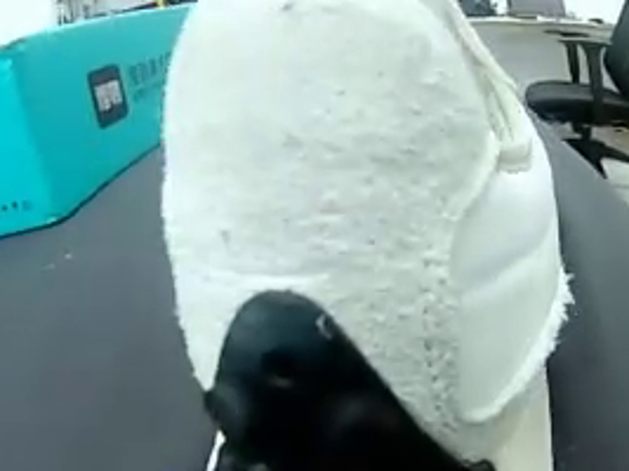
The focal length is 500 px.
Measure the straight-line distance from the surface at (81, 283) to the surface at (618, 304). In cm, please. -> 27.6
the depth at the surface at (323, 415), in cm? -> 7.6
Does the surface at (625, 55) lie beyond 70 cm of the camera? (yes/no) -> Yes.
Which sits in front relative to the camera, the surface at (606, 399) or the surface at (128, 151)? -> surface at (606, 399)
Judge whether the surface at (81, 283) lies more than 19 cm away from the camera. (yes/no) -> Yes.
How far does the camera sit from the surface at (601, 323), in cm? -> 16.3
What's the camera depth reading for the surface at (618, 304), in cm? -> 17.1
